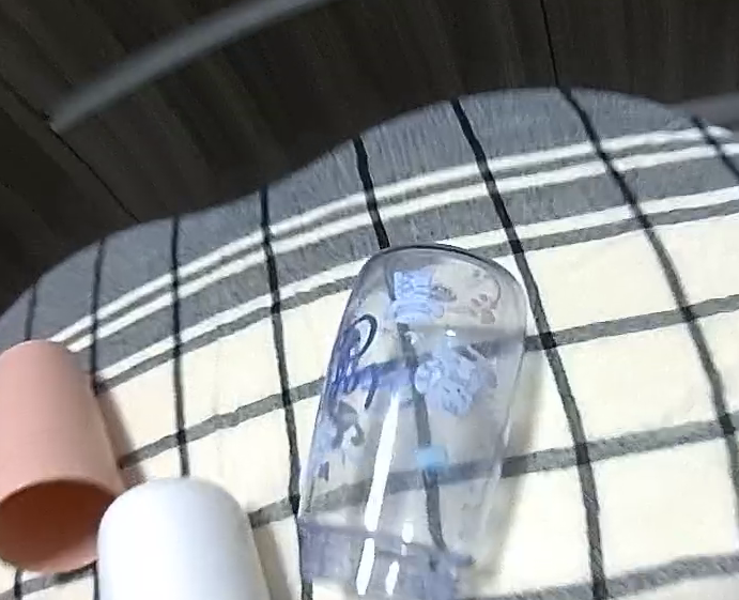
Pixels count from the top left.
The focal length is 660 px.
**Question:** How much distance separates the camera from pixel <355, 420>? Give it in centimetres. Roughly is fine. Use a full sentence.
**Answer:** Pixel <355, 420> appears at a camera distance of 21 centimetres.

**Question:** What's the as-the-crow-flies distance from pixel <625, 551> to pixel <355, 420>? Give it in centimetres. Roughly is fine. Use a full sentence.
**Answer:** Taking depth into account, pixel <625, 551> and pixel <355, 420> are 11 centimetres apart.

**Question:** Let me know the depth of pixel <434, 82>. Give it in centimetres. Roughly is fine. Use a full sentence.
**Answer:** In camera coordinates, pixel <434, 82> has a depth of 81 centimetres.

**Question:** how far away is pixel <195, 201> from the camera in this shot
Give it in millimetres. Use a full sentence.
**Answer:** The estimated depth of pixel <195, 201> from the camera is 904 millimetres.

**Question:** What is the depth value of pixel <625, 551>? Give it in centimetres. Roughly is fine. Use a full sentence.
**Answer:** From the viewpoint of this photo, pixel <625, 551> is 22 centimetres away.

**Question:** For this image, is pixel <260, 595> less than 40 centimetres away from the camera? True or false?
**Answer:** true

